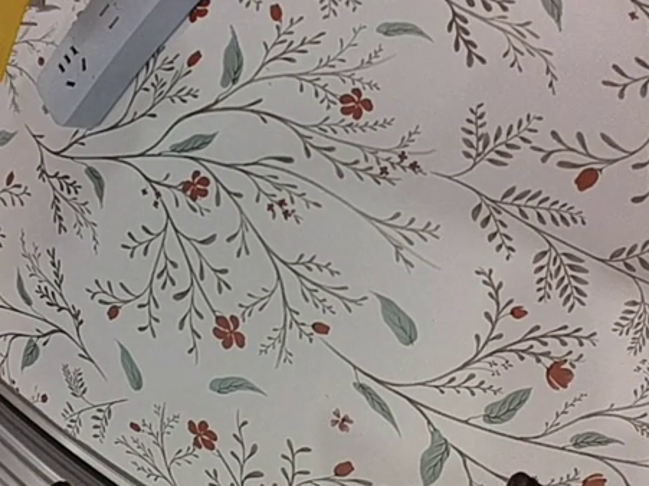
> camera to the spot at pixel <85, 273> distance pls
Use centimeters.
Roughly 26.7 cm.
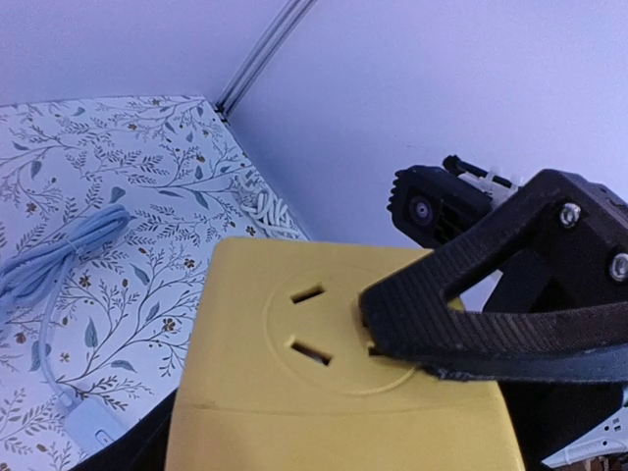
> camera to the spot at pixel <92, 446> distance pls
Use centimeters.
Roughly 20.0 cm.
